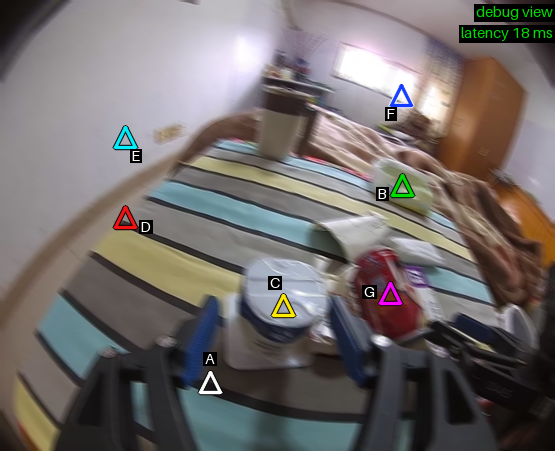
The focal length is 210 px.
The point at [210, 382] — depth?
112 millimetres
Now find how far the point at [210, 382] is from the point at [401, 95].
2925 millimetres
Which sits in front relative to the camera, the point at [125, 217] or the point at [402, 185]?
The point at [125, 217]
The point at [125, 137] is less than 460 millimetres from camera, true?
Nope
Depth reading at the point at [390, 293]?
140 millimetres
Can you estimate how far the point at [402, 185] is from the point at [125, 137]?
1181 millimetres
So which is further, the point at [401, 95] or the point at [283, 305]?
The point at [401, 95]
